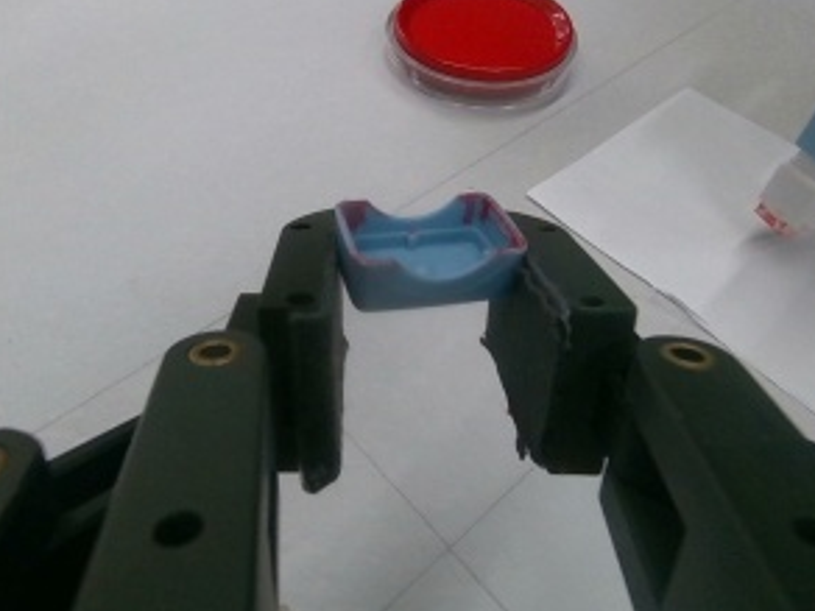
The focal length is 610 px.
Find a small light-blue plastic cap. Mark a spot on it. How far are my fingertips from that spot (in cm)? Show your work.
Where the fingertips would meet: at (403, 294), depth ~ 10.8 cm
Small light-blue plastic cap: at (428, 249), depth ~ 8.4 cm
Ahead = object depth - fingertip depth = 8.4 - 10.8 = -2.4 cm
Right of the fingertips ~ 0.2 cm
Down from the fingertips ~ -0.5 cm
Total distance = sqrt(ahead**2 + right**2 + down**2) = sqrt((-2.4)**2 + 0.2**2 + (-0.5)**2) = 2.5 cm
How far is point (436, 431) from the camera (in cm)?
16.4
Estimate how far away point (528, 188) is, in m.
0.219
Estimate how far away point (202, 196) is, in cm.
21.2
